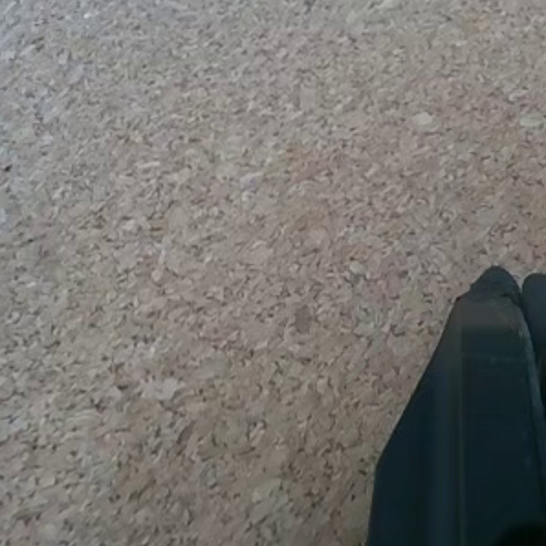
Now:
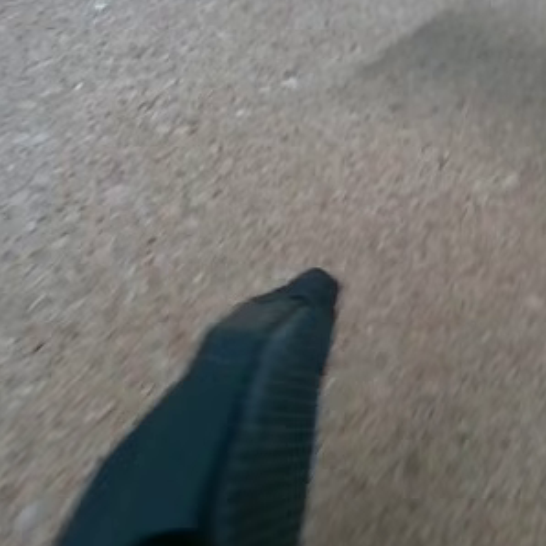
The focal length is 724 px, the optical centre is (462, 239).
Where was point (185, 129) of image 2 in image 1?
[31, 48]
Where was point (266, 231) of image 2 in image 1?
[125, 127]
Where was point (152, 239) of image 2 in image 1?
[8, 166]
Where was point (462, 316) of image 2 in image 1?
[345, 155]
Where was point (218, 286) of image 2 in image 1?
[80, 195]
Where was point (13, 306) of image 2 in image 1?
out of view
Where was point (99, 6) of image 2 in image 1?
out of view
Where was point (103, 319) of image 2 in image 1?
out of view
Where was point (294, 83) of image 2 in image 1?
out of view
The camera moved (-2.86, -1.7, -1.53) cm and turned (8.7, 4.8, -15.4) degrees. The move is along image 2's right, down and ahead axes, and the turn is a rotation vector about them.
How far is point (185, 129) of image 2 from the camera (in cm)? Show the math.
Same point in image 1: (31, 48)
Lens distortion: too large to triangulate
Depth by eye ≈ 16.3 cm
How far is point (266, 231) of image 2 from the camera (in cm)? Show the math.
Same point in image 1: (125, 127)
Lens distortion: small
With the camera's turn undone = (125, 127) rotated by (-8.7, -4.8, 15.4) degrees = (86, 139)
Disparity in x = 86 − 266 = -180 px
Pixels from centre = 86 − 462 = -376 px
Depth = (focal length × move right − pixels from centre × move ahead) ÷ disparity = (724 × (-2.86) − (-376) × (-1.53)) ÷ (-180) = (-2070.64 − 575.28) ÷ (-180) = -2645.92 ÷ (-180) = 14.7 cm
